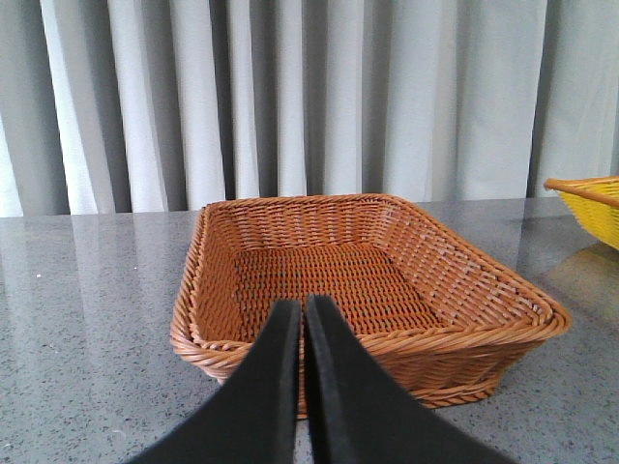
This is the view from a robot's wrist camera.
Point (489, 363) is 4cm above the table.
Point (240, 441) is 16cm above the table.
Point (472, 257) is 6cm above the table.
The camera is 20cm above the table.
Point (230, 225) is 4cm above the table.
